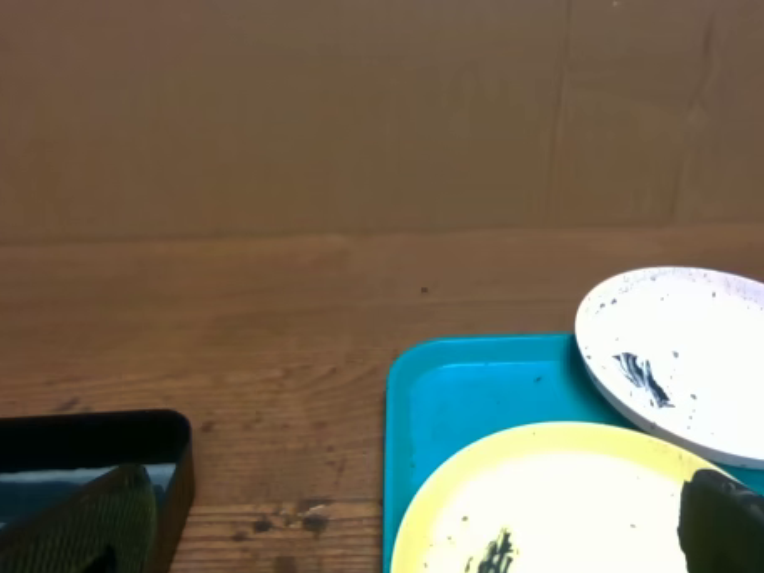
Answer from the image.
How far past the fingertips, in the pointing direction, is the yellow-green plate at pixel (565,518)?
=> About 0.129 meters along the axis.
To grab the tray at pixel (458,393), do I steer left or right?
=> Should be right.
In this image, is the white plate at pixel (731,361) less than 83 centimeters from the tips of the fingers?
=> Yes.
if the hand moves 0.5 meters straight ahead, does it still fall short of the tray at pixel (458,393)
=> No.
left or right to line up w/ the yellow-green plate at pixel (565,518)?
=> The yellow-green plate at pixel (565,518)? right.
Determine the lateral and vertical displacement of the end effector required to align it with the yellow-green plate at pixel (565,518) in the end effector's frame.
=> Shift 0.076 meters to the right and 0.149 meters down.
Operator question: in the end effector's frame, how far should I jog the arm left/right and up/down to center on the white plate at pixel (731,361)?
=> To center the white plate at pixel (731,361) on the tool axis, the gripper moves 0.218 meters to the right and 0.131 meters down.
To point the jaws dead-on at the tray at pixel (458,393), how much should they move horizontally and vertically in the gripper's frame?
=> To center the tray at pixel (458,393) on the tool axis, the gripper moves 0.028 meters to the right and 0.146 meters down.
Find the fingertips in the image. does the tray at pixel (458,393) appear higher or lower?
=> In the image, the tray at pixel (458,393) appears higher than the fingertips.
